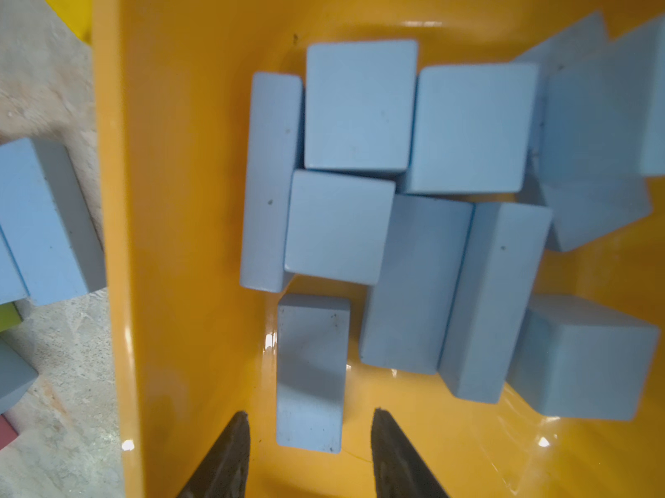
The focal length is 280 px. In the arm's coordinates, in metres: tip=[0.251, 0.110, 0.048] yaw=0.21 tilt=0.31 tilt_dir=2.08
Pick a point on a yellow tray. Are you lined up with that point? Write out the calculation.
Yellow tray: at (190, 216)
Going straight down, the gripper lands at: (317, 390)
Offset right in the picture ≈ -0.032 m
Offset up in the picture ≈ 0.064 m
Picture right, in the arm's axes = (cos(yaw), sin(yaw)) = (cos(0.21), sin(0.21)) = (0.978, 0.208)
Picture up, in the arm's axes = (-sin(yaw), cos(yaw)) = (-0.208, 0.978)
Move = offset right × picture right + offset up × picture up = -0.032 × (0.978, 0.208) + 0.064 × (-0.208, 0.978) = (-0.045, 0.056) m
Goal = tip + move = (0.251, 0.110) + (-0.045, 0.056) = (0.206, 0.166) m
Length of the move = √((-0.045)² + 0.056²) = 0.072 m
Lined up (within 0.02 m)? 0.072 ≥ 0.02, so no
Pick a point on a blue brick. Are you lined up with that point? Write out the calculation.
Blue brick: at (311, 370)
Going straight down, the gripper lands at: (317, 390)
Offset right in the picture ≈ -0.002 m
Offset up in the picture ≈ 0.008 m
Picture right, in the arm's axes = (cos(yaw), sin(yaw)) = (cos(0.21), sin(0.21)) = (0.978, 0.208)
Picture up, in the arm's axes = (-sin(yaw), cos(yaw)) = (-0.208, 0.978)
Move = offset right × picture right + offset up × picture up = -0.002 × (0.978, 0.208) + 0.008 × (-0.208, 0.978) = (-0.004, 0.007) m
Goal = tip + move = (0.251, 0.110) + (-0.004, 0.007) = (0.247, 0.117) m
Length of the move = √((-0.004)² + 0.007²) = 0.008 m
Lined up (within 0.02 m)? 0.008 < 0.02, so yes
